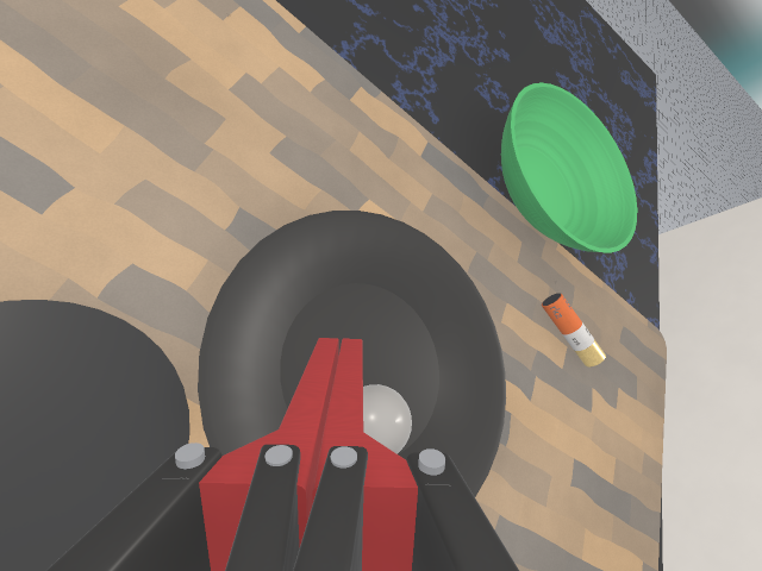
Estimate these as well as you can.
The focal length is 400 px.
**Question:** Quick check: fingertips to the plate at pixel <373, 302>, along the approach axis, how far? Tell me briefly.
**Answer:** Close to 0.074m.

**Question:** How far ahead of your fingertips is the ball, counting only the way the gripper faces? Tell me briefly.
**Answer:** Roughly 0.019m.

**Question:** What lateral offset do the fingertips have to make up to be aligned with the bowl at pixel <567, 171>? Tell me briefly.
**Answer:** Roughly 0.156m right.

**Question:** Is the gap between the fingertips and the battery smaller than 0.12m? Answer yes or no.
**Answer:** No

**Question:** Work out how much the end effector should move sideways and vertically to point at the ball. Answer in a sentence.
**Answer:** You'd go 0.014m right and 0.030m down.

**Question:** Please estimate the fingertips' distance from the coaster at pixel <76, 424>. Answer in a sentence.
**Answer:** The coaster is 0.087m away.

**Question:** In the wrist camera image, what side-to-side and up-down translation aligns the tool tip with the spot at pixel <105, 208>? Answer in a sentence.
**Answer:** Correction is 0.093m left and 0.044m up.

